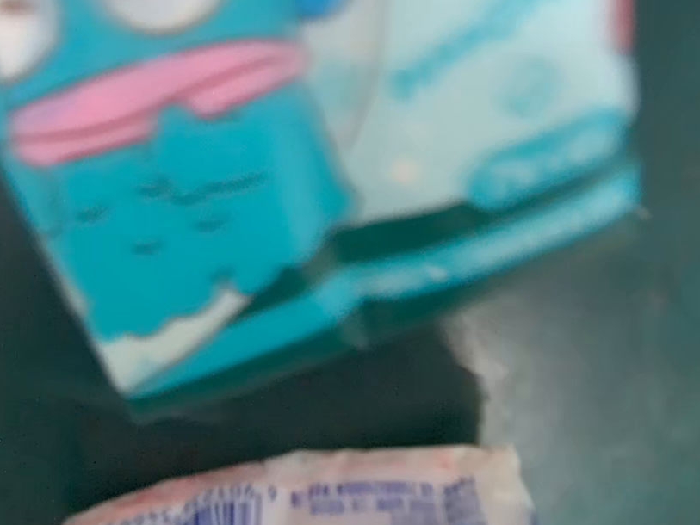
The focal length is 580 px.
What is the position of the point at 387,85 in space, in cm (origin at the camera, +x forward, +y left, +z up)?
(4.4, -0.3, 1.3)

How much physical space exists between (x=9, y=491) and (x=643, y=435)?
105 millimetres

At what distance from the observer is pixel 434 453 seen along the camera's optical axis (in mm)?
86

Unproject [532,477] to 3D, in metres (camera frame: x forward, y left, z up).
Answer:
(0.106, -0.031, -0.035)

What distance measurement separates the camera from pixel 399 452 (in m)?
0.089

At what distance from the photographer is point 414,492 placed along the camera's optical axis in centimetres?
8.0

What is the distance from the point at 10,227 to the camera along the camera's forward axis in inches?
2.73

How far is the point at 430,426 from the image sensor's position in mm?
97

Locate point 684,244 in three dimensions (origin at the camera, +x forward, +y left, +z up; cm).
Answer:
(9.0, -4.8, 0.3)

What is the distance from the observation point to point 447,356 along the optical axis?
9.1cm

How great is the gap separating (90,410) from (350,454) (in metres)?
0.040

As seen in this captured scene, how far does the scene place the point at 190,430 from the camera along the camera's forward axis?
0.088m

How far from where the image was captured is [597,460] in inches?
4.22

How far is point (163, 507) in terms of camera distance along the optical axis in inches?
3.24
